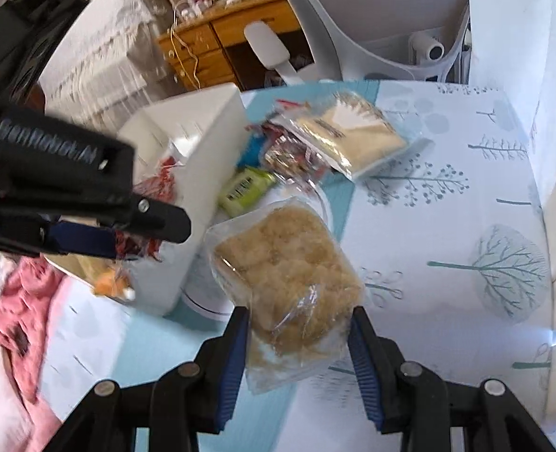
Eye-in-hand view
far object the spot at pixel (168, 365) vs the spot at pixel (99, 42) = the spot at pixel (99, 42)
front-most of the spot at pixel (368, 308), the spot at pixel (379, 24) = the spot at pixel (368, 308)
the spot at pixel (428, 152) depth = 12.0 in
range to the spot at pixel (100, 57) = 48.9 in
